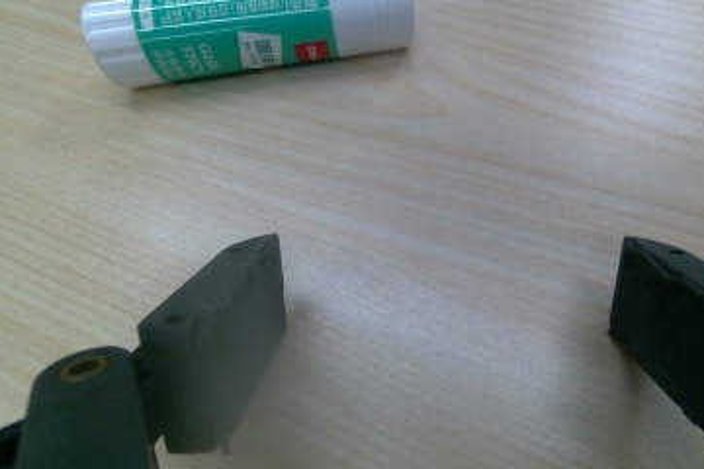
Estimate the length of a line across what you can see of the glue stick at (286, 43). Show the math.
Physical span ≈ 9.5 cm
Edge pixels: (88, 43), (409, 43)
Apparent span = 409 - 88 = 321 px
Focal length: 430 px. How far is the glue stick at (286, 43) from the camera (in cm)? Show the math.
Depth = focal length * physical span / apparent span = 430 * 9.5 / 321 = 12.7 cm
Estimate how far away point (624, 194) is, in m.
0.121
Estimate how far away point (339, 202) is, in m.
0.120
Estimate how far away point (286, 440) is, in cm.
9.1
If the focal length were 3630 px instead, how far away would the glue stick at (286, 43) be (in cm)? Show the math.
Depth = focal length * physical span / apparent span = 3630 * 9.5 / 321 = 107.4 cm
